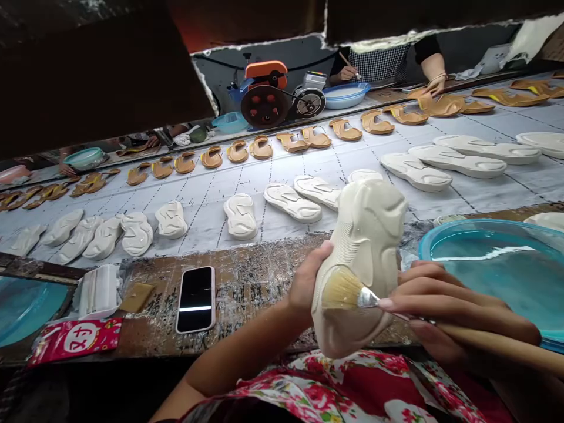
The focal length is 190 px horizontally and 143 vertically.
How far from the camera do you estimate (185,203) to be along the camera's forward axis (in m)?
0.691

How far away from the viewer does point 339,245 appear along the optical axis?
0.649 ft

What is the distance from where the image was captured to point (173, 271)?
443 mm

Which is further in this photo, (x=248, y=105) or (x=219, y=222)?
(x=248, y=105)

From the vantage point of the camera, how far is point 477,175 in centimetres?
54.5

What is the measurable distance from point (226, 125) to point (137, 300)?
45.01 inches

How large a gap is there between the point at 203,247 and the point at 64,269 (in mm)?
330

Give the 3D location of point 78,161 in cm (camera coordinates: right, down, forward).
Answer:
(-125.2, -41.0, 104.9)

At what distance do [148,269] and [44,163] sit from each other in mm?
1873

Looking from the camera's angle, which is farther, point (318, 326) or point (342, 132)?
point (342, 132)

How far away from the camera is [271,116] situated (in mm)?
903

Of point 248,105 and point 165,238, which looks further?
point 248,105

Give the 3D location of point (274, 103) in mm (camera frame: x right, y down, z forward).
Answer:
(-38, -654, 857)

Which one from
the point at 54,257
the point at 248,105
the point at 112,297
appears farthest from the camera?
the point at 248,105

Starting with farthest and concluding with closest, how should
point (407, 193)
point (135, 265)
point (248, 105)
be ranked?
1. point (248, 105)
2. point (407, 193)
3. point (135, 265)

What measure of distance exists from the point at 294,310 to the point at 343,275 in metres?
0.071

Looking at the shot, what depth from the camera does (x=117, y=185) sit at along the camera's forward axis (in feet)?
2.973

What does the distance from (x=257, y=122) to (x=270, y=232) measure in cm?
78.9

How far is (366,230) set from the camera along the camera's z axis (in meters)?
0.203

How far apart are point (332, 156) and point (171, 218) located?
0.663 meters

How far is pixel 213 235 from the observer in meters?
0.542

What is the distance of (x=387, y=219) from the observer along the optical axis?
0.703ft

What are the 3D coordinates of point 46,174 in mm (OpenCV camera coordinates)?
(-1665, -342, 1182)
